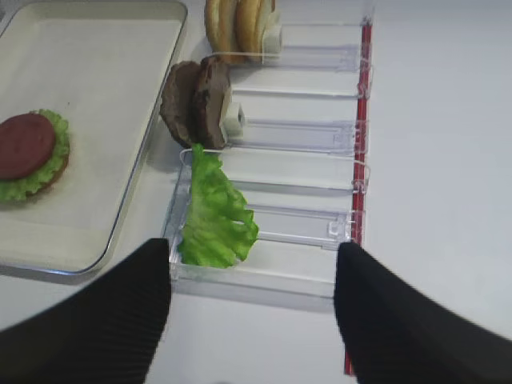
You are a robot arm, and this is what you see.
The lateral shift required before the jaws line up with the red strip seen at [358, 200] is 3.8 inches right.
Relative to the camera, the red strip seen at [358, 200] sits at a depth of 14.7 inches.
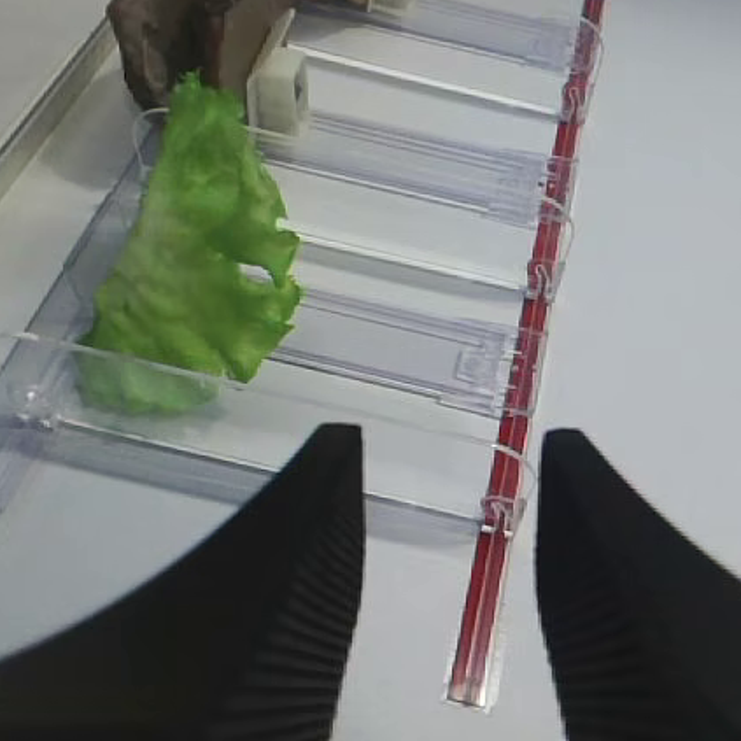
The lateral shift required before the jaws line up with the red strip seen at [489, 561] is 0.4 inches right.
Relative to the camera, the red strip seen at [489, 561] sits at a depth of 11.5 inches.
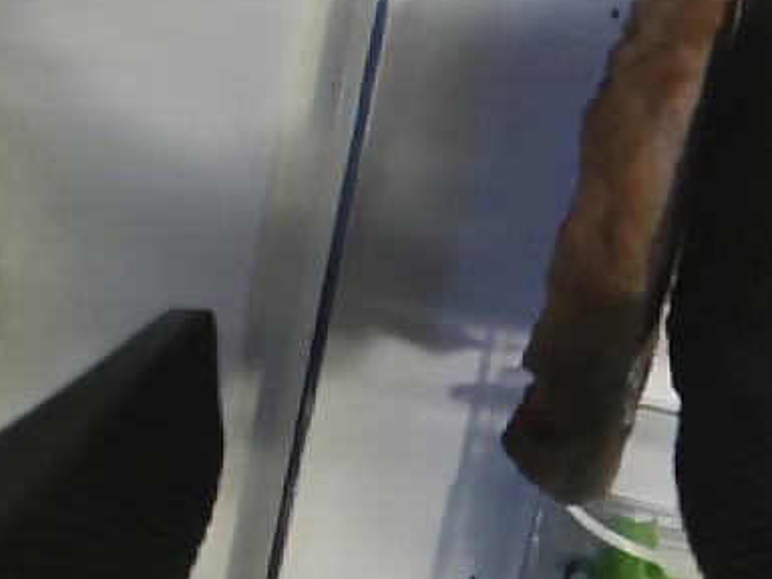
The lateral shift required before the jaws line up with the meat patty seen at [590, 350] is 0.7 inches right.
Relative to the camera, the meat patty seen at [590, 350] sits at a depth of 5.3 inches.
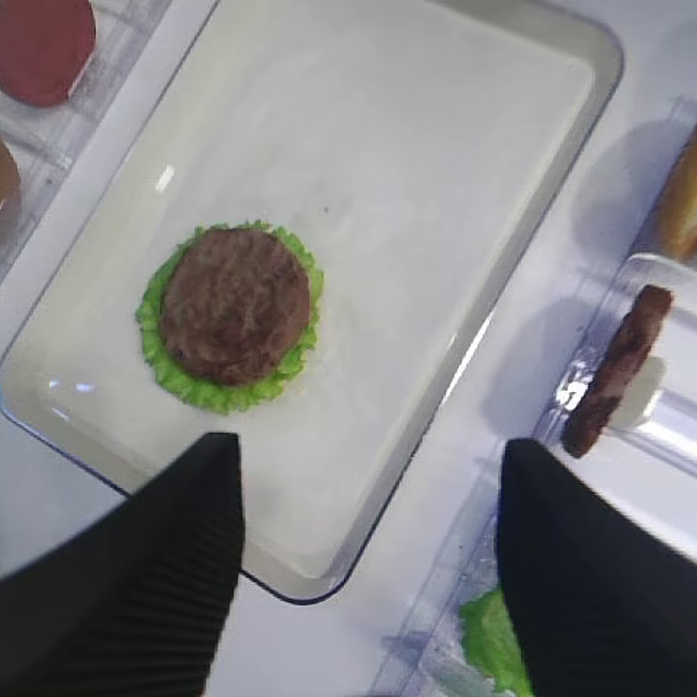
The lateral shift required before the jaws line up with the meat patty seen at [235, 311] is 3.1 inches left.
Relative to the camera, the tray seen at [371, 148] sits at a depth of 17.5 inches.
